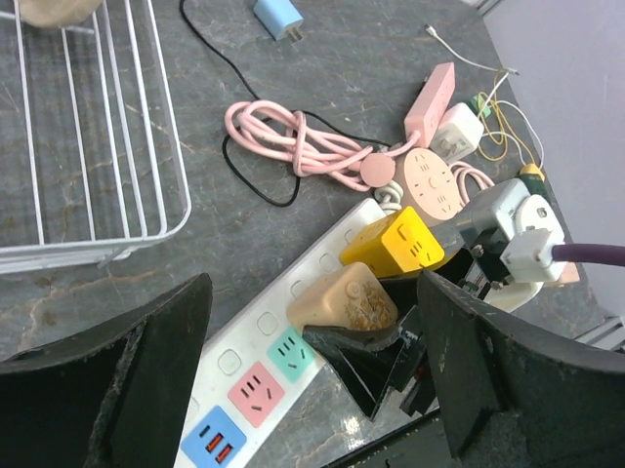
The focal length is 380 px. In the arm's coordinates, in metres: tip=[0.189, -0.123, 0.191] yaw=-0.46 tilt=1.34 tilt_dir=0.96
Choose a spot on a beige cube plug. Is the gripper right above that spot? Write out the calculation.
Beige cube plug: pixel (348, 297)
Spot straight below the gripper: (188, 342)
Gap right in the picture ≈ 0.098 m
Gap up in the picture ≈ 0.032 m
Picture right, in the arm's axes = (cos(yaw), sin(yaw)) = (cos(-0.46), sin(-0.46)) = (0.896, -0.444)
Picture up, in the arm's axes = (-sin(yaw), cos(yaw)) = (0.444, 0.896)
Move = gap right × picture right + gap up × picture up = 0.098 × (0.896, -0.444) + 0.032 × (0.444, 0.896) = (0.102, -0.015) m
Target = tip + move = (0.189, -0.123) + (0.102, -0.015) = (0.291, -0.138) m
Length of the move = √(0.102² + (-0.015)²) = 0.103 m
Lined up (within 0.02 m)? 0.103 ≥ 0.02, so no
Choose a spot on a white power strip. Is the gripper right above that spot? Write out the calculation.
White power strip: pixel (257, 368)
Spot straight below the gripper: (188, 342)
Gap right in the picture ≈ 0.049 m
Gap up in the picture ≈ -0.018 m
Picture right, in the arm's axes = (cos(yaw), sin(yaw)) = (cos(-0.46), sin(-0.46)) = (0.896, -0.444)
Picture up, in the arm's axes = (-sin(yaw), cos(yaw)) = (0.444, 0.896)
Move = gap right × picture right + gap up × picture up = 0.049 × (0.896, -0.444) + (-0.018) × (0.444, 0.896) = (0.036, -0.038) m
Target = tip + move = (0.189, -0.123) + (0.036, -0.038) = (0.225, -0.161) m
Length of the move = √(0.036² + (-0.038)²) = 0.052 m
Lined up (within 0.02 m)? 0.052 ≥ 0.02, so no
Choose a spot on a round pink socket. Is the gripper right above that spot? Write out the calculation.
Round pink socket: pixel (376, 168)
Spot straight below the gripper: (188, 342)
Gap right in the picture ≈ 0.171 m
Gap up in the picture ≈ 0.197 m
Picture right, in the arm's axes = (cos(yaw), sin(yaw)) = (cos(-0.46), sin(-0.46)) = (0.896, -0.444)
Picture up, in the arm's axes = (-sin(yaw), cos(yaw)) = (0.444, 0.896)
Move = gap right × picture right + gap up × picture up = 0.171 × (0.896, -0.444) + 0.197 × (0.444, 0.896) = (0.241, 0.101) m
Target = tip + move = (0.189, -0.123) + (0.241, 0.101) = (0.430, -0.022) m
Length of the move = √(0.241² + 0.101²) = 0.261 m
Lined up (within 0.02 m)? 0.261 ≥ 0.02, so no
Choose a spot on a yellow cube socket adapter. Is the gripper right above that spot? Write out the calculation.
Yellow cube socket adapter: pixel (397, 244)
Spot straight below the gripper: (188, 342)
Gap right in the picture ≈ 0.143 m
Gap up in the picture ≈ 0.082 m
Picture right, in the arm's axes = (cos(yaw), sin(yaw)) = (cos(-0.46), sin(-0.46)) = (0.896, -0.444)
Picture up, in the arm's axes = (-sin(yaw), cos(yaw)) = (0.444, 0.896)
Move = gap right × picture right + gap up × picture up = 0.143 × (0.896, -0.444) + 0.082 × (0.444, 0.896) = (0.165, 0.010) m
Target = tip + move = (0.189, -0.123) + (0.165, 0.010) = (0.354, -0.113) m
Length of the move = √(0.165² + 0.010²) = 0.165 m
Lined up (within 0.02 m)? 0.165 ≥ 0.02, so no
